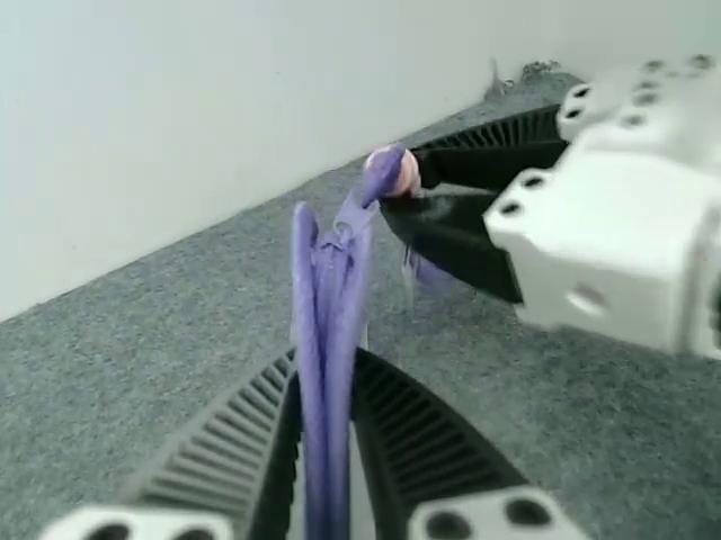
Between the spot at pixel (77, 342) and the spot at pixel (509, 398), the one lying at greater depth is the spot at pixel (77, 342).
The depth of the spot at pixel (192, 323) is 17.4 in.
The distance of the spot at pixel (626, 158) from the spot at pixel (676, 178) is about 0.5 in.
